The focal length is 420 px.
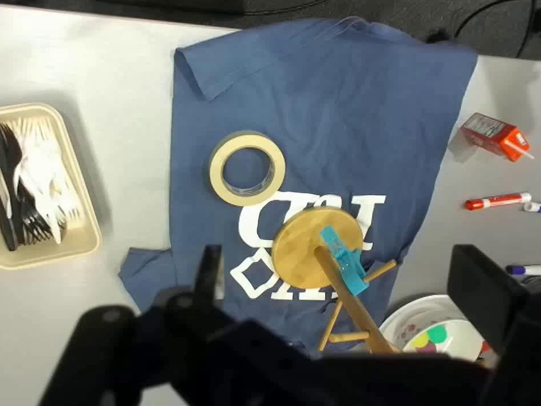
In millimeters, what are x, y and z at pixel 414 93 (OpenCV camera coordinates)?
(217, -166, 647)

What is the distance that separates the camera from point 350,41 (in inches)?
23.69

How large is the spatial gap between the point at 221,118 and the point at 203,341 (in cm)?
53.9

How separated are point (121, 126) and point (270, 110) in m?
0.215

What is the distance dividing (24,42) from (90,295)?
1.318 ft

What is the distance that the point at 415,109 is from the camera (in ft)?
2.160

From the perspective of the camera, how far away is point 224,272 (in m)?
0.715

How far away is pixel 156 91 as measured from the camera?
581mm

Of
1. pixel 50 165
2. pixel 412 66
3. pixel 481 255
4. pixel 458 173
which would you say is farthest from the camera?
pixel 458 173

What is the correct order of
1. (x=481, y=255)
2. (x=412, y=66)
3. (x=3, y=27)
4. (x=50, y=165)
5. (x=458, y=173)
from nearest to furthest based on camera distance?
(x=481, y=255) < (x=3, y=27) < (x=50, y=165) < (x=412, y=66) < (x=458, y=173)

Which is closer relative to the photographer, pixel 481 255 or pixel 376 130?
pixel 481 255

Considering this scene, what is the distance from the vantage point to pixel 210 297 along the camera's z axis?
0.123 metres

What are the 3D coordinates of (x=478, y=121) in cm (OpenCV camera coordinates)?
(32.5, -12.8, 67.4)

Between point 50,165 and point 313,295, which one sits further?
point 313,295

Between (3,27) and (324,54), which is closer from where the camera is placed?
(3,27)

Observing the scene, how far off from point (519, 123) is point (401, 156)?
20.8 cm

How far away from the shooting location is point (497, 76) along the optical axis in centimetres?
66.5

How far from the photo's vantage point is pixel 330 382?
0.077 metres

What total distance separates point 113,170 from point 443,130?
0.521 m

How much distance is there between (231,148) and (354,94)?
19.9cm

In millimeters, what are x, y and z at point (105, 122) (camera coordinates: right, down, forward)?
(-233, -114, 585)

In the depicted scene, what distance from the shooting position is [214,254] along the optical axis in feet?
0.488

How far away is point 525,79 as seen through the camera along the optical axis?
679 millimetres
